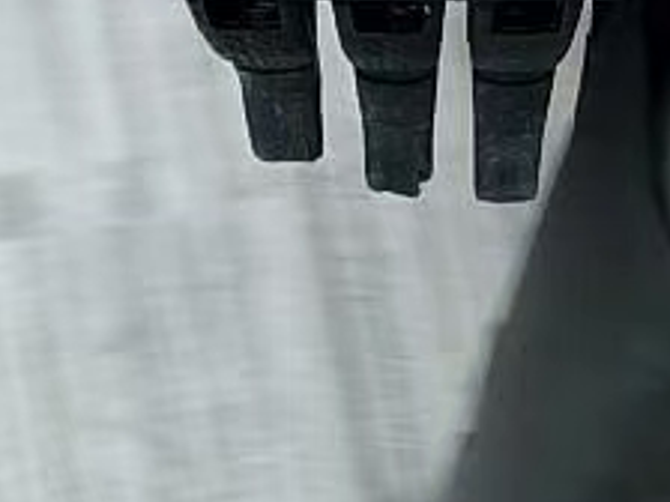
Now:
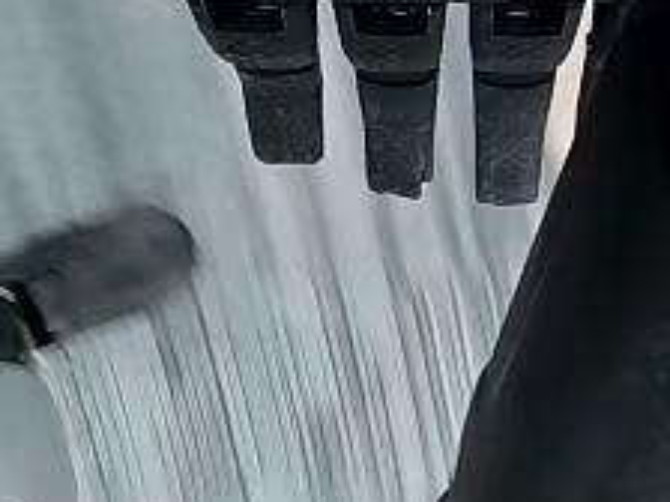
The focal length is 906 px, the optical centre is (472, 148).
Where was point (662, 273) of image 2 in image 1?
on the gripper
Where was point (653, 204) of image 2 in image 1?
on the gripper
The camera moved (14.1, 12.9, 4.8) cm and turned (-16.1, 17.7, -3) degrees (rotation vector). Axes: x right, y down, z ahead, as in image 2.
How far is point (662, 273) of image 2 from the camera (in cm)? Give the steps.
In image 1: it moves with the camera, so can't triangulate
Depth by eye: about 5.8 cm
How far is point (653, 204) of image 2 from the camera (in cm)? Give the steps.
In image 1: it moves with the camera, so can't triangulate
Depth by eye: about 5.7 cm
